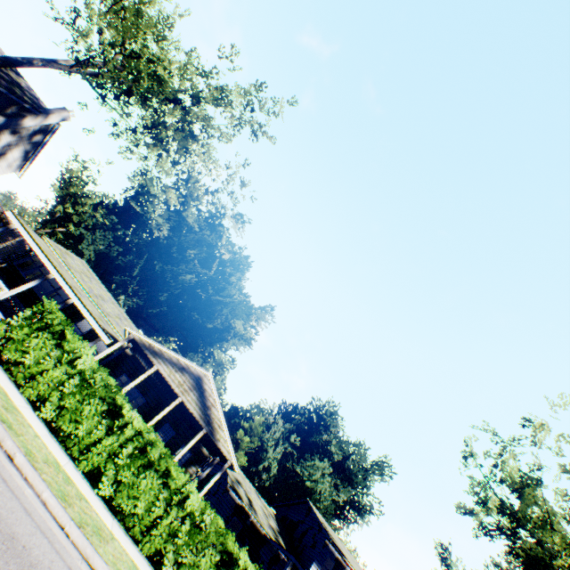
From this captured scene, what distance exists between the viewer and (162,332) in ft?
177

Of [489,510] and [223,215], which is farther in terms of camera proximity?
[223,215]

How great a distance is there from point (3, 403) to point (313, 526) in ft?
105

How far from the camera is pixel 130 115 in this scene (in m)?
16.6

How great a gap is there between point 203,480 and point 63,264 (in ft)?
77.6

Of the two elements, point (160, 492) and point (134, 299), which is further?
point (134, 299)

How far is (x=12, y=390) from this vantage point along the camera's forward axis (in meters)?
6.71

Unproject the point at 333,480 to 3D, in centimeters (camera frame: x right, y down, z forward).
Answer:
(729, 2935, 4278)

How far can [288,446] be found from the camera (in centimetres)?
4759

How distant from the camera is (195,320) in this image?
52250mm

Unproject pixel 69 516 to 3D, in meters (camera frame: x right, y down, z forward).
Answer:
(-3.48, 3.72, 4.59)

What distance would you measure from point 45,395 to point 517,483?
2796 centimetres

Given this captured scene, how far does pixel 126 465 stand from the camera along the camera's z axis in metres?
7.70

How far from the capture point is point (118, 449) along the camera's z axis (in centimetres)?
775

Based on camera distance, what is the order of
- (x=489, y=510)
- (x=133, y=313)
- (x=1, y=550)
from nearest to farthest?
(x=1, y=550)
(x=489, y=510)
(x=133, y=313)

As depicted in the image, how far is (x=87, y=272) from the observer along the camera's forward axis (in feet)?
84.1

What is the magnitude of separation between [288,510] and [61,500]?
1400 inches

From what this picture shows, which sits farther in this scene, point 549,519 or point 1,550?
point 549,519

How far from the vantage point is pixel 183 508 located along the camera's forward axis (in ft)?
26.1

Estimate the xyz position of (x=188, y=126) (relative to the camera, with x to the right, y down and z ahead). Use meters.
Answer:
(-6.55, -10.77, 19.31)

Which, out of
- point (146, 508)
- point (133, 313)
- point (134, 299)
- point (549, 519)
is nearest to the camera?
point (146, 508)

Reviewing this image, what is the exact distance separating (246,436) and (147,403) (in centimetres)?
2449

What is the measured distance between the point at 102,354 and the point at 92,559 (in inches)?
581
